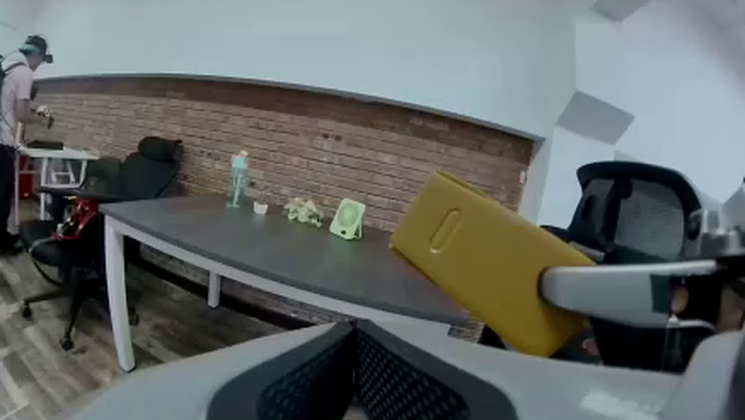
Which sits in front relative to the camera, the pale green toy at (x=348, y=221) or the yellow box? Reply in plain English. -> It's the yellow box.
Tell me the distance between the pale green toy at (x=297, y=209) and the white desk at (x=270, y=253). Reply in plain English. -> Approximately 503 millimeters.
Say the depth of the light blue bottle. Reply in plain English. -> 1187 millimeters from the camera.
